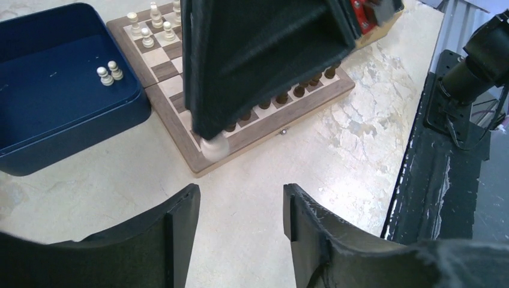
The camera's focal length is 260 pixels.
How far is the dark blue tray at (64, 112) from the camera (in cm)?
34.9
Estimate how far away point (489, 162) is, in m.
0.407
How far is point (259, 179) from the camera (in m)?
0.350
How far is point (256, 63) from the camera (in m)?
0.109
